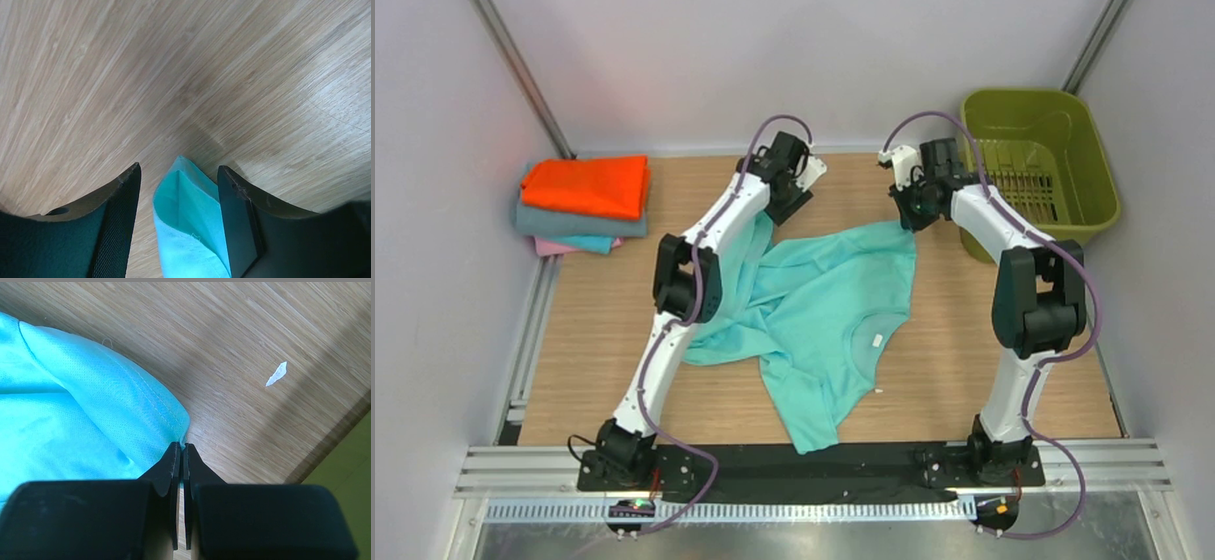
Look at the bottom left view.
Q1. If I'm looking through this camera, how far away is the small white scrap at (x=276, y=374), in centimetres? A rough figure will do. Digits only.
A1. 22

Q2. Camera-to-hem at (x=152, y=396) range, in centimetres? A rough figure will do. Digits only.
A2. 16

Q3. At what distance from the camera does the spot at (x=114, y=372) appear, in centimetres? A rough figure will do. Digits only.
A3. 16

